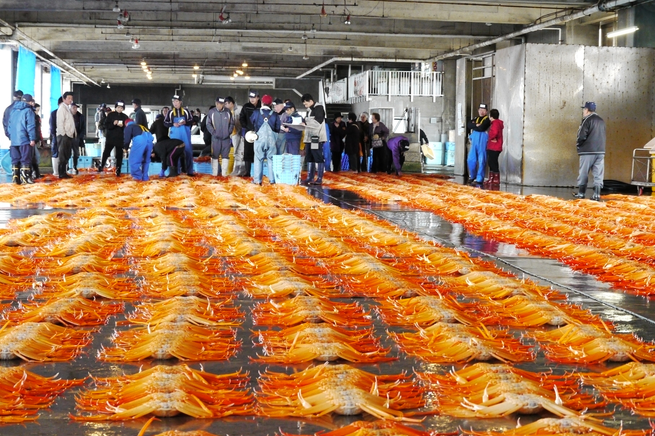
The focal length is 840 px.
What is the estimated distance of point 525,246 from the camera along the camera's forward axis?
25.7 feet

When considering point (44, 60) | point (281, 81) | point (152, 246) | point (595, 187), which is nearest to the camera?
point (152, 246)

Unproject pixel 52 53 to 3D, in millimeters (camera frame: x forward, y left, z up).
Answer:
(31610, 10362, 6201)

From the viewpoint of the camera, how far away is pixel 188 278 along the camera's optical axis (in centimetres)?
550

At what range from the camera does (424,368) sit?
3.69m

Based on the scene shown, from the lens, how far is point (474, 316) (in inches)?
186

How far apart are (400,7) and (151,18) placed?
7074mm

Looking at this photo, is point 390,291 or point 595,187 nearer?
point 390,291

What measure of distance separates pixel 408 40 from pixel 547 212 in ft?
60.6

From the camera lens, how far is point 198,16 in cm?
2362

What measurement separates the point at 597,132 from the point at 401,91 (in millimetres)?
19960

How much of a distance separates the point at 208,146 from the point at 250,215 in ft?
47.4

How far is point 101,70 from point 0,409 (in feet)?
132

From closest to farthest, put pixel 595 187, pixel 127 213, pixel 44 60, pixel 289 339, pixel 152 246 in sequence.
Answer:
pixel 289 339 < pixel 152 246 < pixel 127 213 < pixel 595 187 < pixel 44 60

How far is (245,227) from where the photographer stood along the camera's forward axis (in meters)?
8.38

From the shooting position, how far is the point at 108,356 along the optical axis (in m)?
3.78

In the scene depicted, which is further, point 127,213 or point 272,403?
point 127,213

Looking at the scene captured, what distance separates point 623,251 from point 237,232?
11.4 feet

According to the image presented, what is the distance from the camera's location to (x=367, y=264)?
20.2 ft

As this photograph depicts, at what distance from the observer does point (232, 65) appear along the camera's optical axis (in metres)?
38.3

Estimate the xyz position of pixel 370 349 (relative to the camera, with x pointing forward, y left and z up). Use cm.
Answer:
(397, -20, -62)

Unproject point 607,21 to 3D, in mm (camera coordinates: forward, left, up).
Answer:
(22520, -7510, 5272)
